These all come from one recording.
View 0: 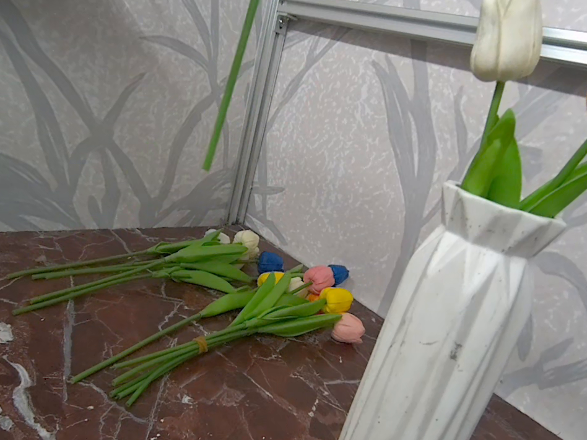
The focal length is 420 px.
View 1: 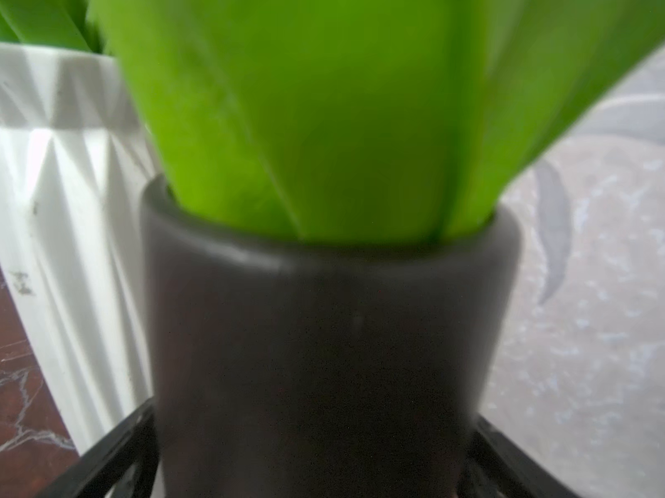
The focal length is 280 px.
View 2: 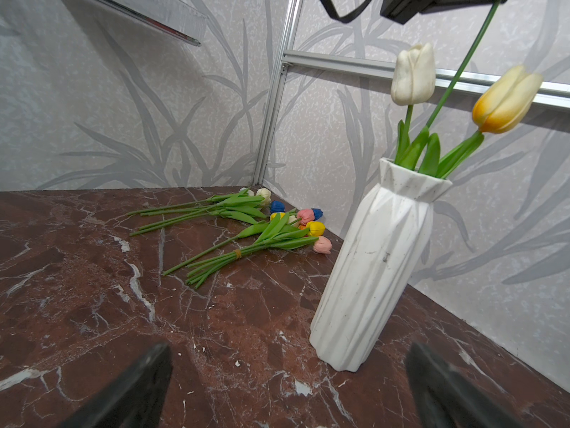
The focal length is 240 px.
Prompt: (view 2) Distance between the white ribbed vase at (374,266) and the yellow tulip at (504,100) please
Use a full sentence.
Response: The Euclidean distance from the white ribbed vase at (374,266) to the yellow tulip at (504,100) measures 17.1cm.

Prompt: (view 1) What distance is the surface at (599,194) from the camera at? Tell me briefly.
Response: From the lens, the surface at (599,194) is about 18.4cm away.

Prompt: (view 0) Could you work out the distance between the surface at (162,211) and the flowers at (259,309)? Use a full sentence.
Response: The direct distance between the surface at (162,211) and the flowers at (259,309) works out to 39.9cm.

